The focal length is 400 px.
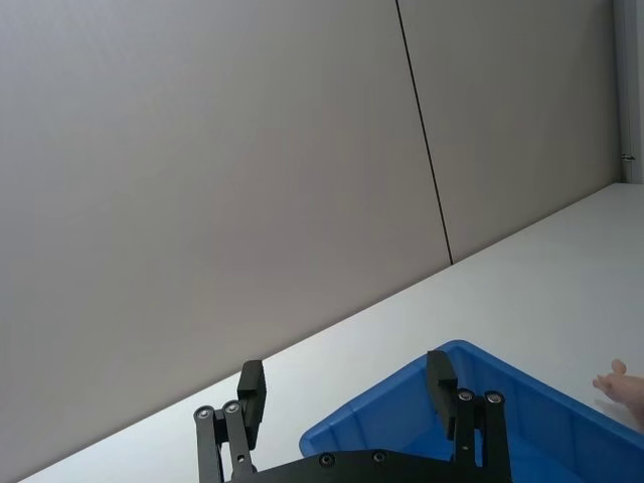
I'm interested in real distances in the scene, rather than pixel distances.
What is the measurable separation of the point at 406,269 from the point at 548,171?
0.34 metres

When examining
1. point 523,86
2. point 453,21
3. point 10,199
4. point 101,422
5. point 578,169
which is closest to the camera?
point 10,199

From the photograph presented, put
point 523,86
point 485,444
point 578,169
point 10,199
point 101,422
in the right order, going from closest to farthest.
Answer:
point 485,444
point 10,199
point 101,422
point 523,86
point 578,169

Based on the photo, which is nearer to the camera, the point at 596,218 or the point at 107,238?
the point at 107,238

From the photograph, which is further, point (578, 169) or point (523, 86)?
point (578, 169)

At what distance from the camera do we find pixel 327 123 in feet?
1.83

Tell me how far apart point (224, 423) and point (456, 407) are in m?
0.09

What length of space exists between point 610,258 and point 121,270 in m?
0.66

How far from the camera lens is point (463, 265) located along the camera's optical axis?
0.66m

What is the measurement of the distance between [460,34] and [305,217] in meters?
0.37

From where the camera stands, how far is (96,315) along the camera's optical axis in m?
0.48

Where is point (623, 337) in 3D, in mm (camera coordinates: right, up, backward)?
(317, -108, -415)

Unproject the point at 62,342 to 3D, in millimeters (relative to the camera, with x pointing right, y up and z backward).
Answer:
(-315, -129, -474)

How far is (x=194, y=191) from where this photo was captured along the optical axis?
0.50 meters

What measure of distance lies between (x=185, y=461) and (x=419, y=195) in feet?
1.59

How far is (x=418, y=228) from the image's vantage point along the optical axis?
0.65 m

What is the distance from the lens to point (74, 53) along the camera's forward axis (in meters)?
0.43

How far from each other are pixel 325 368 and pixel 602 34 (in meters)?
0.76

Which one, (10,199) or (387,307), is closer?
(10,199)

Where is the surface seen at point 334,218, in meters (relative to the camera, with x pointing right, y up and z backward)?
(0.016, 0.025, -0.589)

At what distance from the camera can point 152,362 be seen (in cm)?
52.1

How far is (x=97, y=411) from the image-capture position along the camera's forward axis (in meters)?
0.50

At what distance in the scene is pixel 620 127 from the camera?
76.7 cm
